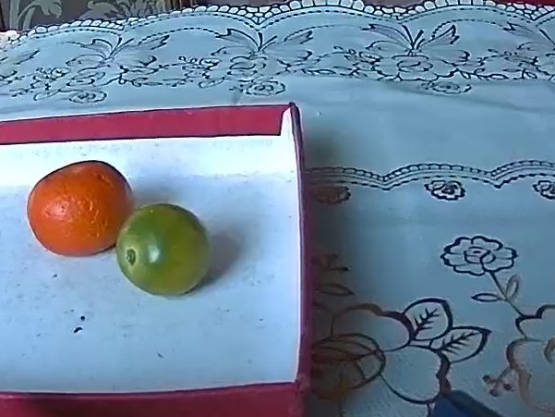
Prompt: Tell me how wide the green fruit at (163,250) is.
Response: 3.4cm

